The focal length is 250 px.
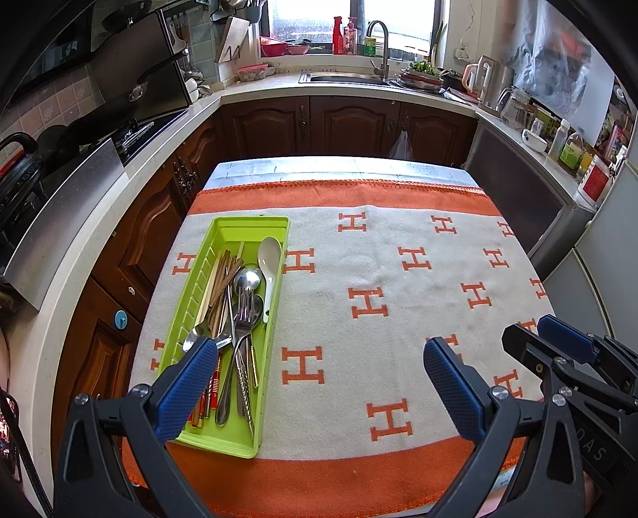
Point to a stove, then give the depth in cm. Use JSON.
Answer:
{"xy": [132, 136], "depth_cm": 49.0}

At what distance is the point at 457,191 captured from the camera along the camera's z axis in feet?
1.54

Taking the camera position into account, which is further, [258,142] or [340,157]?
[258,142]

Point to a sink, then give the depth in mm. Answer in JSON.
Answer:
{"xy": [347, 78], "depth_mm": 938}

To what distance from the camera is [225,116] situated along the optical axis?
79.1 centimetres

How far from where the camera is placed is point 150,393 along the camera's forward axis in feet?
0.21

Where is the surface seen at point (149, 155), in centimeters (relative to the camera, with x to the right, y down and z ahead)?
(-37.6, -25.8, 40.7)

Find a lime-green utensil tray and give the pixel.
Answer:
(279,229)

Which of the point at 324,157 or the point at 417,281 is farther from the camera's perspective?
the point at 324,157

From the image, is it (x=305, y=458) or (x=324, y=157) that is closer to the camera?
(x=305, y=458)

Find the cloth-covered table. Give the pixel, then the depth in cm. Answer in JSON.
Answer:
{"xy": [399, 279], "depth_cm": 32.8}

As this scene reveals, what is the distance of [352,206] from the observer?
0.42m

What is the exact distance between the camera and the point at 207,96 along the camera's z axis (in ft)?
2.50

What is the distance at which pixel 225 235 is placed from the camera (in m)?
0.36

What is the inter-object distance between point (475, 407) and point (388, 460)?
0.650 feet

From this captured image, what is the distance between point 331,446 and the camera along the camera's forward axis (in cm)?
20.2

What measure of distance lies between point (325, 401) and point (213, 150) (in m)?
0.88

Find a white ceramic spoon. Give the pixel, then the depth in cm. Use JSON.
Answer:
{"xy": [268, 259], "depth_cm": 33.2}

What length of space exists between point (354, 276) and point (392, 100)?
0.83 meters

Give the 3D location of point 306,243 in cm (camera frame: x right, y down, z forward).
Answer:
(-1.8, -4.1, 36.8)

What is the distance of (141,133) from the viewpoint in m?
0.52

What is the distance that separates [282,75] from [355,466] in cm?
143.4
